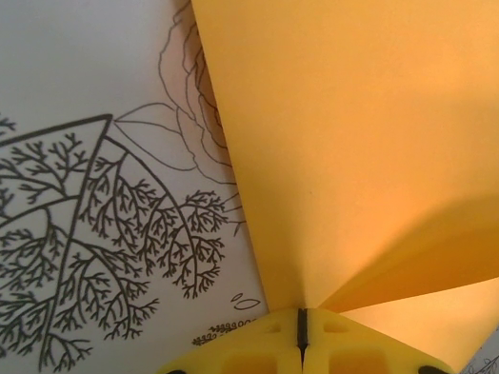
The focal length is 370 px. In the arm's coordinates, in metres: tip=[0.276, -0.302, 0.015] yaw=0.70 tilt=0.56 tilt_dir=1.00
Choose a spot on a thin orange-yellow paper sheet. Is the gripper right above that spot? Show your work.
Thin orange-yellow paper sheet: at (374, 85)
Where the gripper would land: (298, 323)
Error right in the picture ≈ 0.021 m
Error up in the picture ≈ 0.059 m
Picture right, in the arm's axes = (cos(yaw), sin(yaw)) = (cos(0.70), sin(0.70)) = (0.765, 0.644)
Picture up, in the arm's axes = (-sin(yaw), cos(yaw)) = (-0.644, 0.765)
Move = error right × picture right + error up × picture up = 0.021 × (0.765, 0.644) + 0.059 × (-0.644, 0.765) = (-0.022, 0.059) m
Target = tip + move = (0.276, -0.302) + (-0.022, 0.059) = (0.254, -0.243) m
Distance to move = √((-0.022)² + 0.059²) = 0.063 m
Lined up (within 0.02 m)? 0.063 ≥ 0.02, so no
